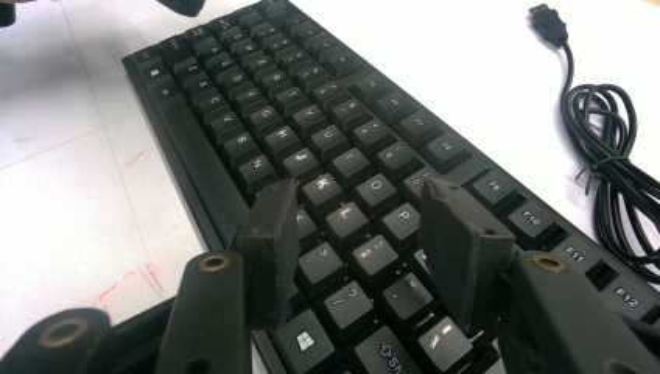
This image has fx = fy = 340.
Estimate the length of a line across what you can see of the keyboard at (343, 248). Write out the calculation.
True size: about 13.1 cm
Endpoints: (260, 352), (445, 123)
Size in pixels = sqrt((445 - 260)^2 + (352 - 123)^2) = 294 px
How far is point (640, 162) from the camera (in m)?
0.175
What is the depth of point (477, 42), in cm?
24.0
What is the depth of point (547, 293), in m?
0.058
